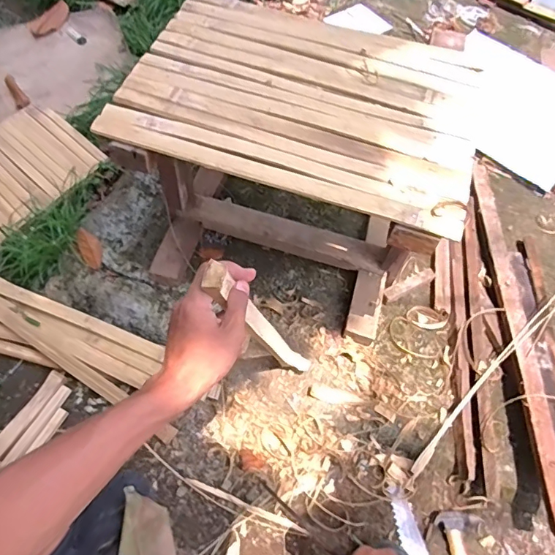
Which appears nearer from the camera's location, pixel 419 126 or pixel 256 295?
pixel 419 126

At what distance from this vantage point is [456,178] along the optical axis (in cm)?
63.3

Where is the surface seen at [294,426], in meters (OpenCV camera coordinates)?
(0.030, 0.269, 0.837)

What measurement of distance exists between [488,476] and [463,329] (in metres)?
0.261

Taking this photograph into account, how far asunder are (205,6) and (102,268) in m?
0.519

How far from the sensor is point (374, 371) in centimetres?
86.4

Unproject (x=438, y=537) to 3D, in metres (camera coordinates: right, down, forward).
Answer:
(0.267, 0.431, 0.772)

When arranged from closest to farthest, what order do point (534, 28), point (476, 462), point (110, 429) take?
point (110, 429) → point (476, 462) → point (534, 28)

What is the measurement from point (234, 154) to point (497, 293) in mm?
630

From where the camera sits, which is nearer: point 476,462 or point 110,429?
point 110,429

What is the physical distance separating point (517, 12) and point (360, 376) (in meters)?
1.343

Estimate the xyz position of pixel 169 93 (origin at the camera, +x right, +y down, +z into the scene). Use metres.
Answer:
(-0.154, -0.262, 0.665)

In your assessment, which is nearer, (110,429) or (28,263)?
(110,429)

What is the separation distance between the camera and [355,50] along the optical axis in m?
0.736

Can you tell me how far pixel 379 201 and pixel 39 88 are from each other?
1.061 metres

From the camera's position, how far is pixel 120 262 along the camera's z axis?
3.123 ft

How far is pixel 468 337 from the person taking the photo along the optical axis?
34.96 inches

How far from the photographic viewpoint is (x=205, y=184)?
3.368 feet

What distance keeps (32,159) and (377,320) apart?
0.854 metres

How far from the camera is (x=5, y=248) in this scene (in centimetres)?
90.8

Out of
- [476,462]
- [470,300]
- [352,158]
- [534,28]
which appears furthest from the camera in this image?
[534,28]

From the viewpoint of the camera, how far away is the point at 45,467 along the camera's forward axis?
354 mm

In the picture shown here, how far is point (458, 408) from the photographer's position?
0.821m
